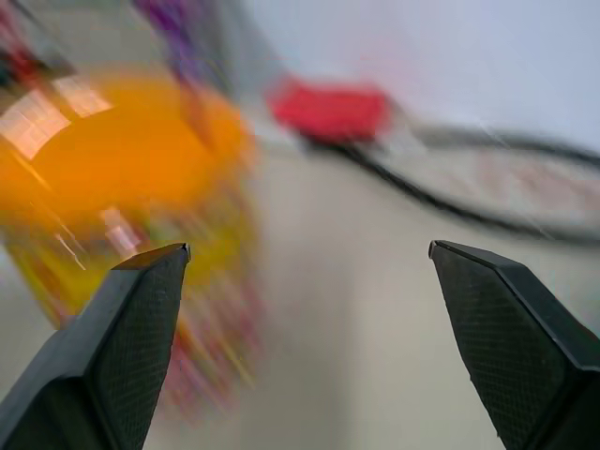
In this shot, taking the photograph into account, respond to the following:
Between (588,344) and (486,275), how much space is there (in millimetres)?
22

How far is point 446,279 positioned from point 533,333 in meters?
0.035

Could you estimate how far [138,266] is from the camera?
0.255ft

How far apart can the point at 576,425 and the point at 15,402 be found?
3.30 inches

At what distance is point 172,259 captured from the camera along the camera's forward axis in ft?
0.300

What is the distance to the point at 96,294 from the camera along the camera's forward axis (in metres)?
0.069

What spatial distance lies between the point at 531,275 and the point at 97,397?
0.080 metres

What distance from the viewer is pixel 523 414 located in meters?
0.064

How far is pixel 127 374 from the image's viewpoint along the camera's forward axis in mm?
65

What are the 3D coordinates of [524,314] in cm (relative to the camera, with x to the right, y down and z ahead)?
(4.1, 1.7, 6.4)

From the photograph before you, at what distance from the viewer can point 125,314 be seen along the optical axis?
0.212 ft

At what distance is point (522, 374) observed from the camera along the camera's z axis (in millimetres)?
65

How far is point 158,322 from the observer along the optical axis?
3.18 inches

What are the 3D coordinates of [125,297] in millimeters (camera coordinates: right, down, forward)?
(-31, 14, 67)

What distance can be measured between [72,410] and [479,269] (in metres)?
0.080

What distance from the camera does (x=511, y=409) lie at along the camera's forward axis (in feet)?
0.221

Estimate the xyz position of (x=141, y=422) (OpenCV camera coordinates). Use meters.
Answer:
(-0.029, 0.039, 0.070)
